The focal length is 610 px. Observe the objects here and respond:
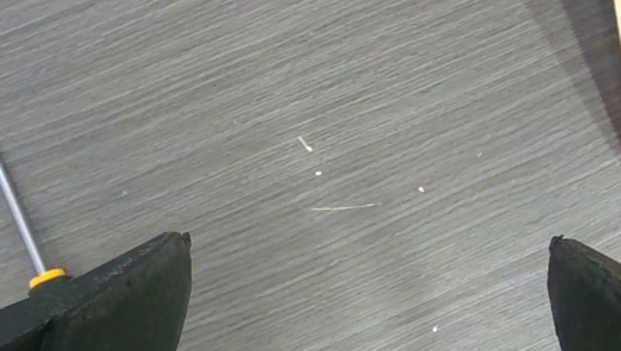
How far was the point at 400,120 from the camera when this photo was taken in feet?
1.071

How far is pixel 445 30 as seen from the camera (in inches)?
13.07

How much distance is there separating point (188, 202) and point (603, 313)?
0.838ft

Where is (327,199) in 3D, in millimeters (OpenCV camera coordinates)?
(10, 13, 324)

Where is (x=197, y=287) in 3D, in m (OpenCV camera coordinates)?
(-0.058, 0.059, 0.325)

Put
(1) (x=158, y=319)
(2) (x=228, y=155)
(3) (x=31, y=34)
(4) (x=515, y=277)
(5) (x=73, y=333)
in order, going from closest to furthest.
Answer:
1. (5) (x=73, y=333)
2. (1) (x=158, y=319)
3. (4) (x=515, y=277)
4. (2) (x=228, y=155)
5. (3) (x=31, y=34)

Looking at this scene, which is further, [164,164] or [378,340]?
[164,164]

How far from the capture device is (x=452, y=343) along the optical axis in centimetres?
30.4

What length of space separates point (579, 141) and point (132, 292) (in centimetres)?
26.7

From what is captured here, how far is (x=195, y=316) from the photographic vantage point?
0.322 metres

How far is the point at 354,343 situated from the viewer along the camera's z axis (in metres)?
0.310

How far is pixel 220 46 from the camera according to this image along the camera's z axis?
1.133ft

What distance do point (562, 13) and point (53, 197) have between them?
0.298 meters

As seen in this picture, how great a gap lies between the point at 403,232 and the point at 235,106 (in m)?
0.115

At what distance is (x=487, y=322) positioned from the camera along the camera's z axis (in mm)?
304

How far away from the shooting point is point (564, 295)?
0.428 feet

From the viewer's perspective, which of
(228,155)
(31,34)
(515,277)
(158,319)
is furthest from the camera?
(31,34)

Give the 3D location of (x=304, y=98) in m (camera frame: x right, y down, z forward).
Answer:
(-0.002, -0.042, 0.335)

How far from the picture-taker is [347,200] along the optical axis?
0.323 meters

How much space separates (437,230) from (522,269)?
4.9 centimetres

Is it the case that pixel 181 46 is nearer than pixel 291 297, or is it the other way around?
pixel 291 297

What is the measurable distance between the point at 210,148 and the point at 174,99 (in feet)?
0.115

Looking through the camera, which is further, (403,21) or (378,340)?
(403,21)
